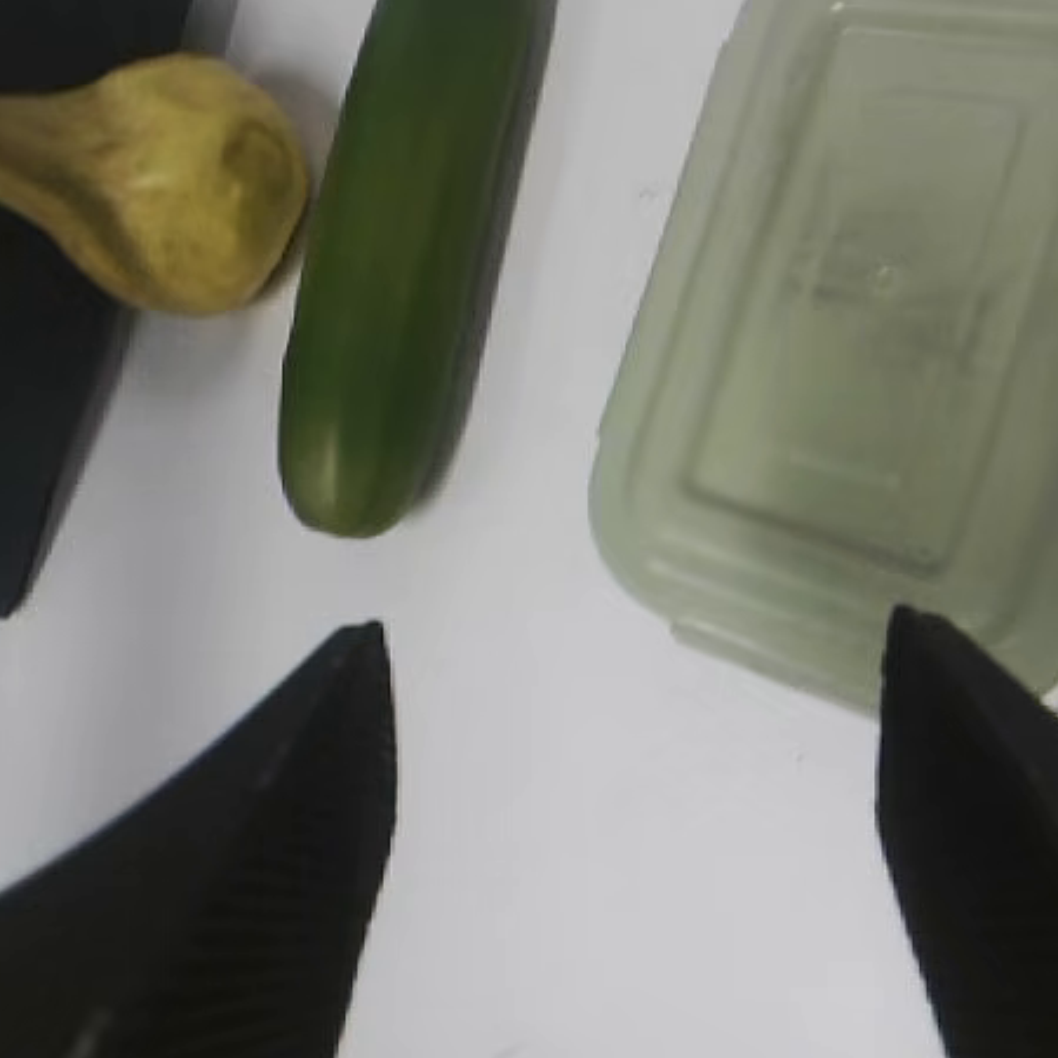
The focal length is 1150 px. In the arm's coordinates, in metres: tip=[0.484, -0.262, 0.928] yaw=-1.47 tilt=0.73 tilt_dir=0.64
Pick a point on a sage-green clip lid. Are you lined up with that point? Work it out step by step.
Sage-green clip lid: pixel (946, 313)
Where the gripper would land, going straight down: (835, 682)
Gap right in the picture ≈ 0.022 m
Gap up in the picture ≈ 0.063 m
Picture right, in the arm's axes = (cos(yaw), sin(yaw)) = (cos(-1.47), sin(-1.47)) = (0.101, -0.995)
Picture up, in the arm's axes = (-sin(yaw), cos(yaw)) = (0.995, 0.101)
Move = gap right × picture right + gap up × picture up = 0.022 × (0.101, -0.995) + 0.063 × (0.995, 0.101) = (0.065, -0.016) m
Target = tip + move = (0.484, -0.262) + (0.065, -0.016) = (0.549, -0.278) m
Distance to move = √(0.065² + (-0.016)²) = 0.067 m
Lined up (within 0.02 m)? 0.067 ≥ 0.02, so no
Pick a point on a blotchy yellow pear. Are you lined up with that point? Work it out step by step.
Blotchy yellow pear: pixel (135, 182)
Where the gripper would land, going straight down: (835, 682)
Gap right in the picture ≈ -0.182 m
Gap up in the picture ≈ 0.128 m
Picture right, in the arm's axes = (cos(yaw), sin(yaw)) = (cos(-1.47), sin(-1.47)) = (0.101, -0.995)
Picture up, in the arm's axes = (-sin(yaw), cos(yaw)) = (0.995, 0.101)
Move = gap right × picture right + gap up × picture up = -0.182 × (0.101, -0.995) + 0.128 × (0.995, 0.101) = (0.109, 0.194) m
Target = tip + move = (0.484, -0.262) + (0.109, 0.194) = (0.593, -0.068) m
Distance to move = √(0.109² + 0.194²) = 0.223 m
Lined up (within 0.02 m)? 0.223 ≥ 0.02, so no
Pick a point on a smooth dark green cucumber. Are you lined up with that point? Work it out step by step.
Smooth dark green cucumber: pixel (407, 226)
Where the gripper would land, going straight down: (835, 682)
Gap right in the picture ≈ -0.111 m
Gap up in the picture ≈ 0.112 m
Picture right, in the arm's axes = (cos(yaw), sin(yaw)) = (cos(-1.47), sin(-1.47)) = (0.101, -0.995)
Picture up, in the arm's axes = (-sin(yaw), cos(yaw)) = (0.995, 0.101)
Move = gap right × picture right + gap up × picture up = -0.111 × (0.101, -0.995) + 0.112 × (0.995, 0.101) = (0.100, 0.122) m
Target = tip + move = (0.484, -0.262) + (0.100, 0.122) = (0.584, -0.140) m
Distance to move = √(0.100² + 0.122²) = 0.158 m
Lined up (within 0.02 m)? 0.158 ≥ 0.02, so no
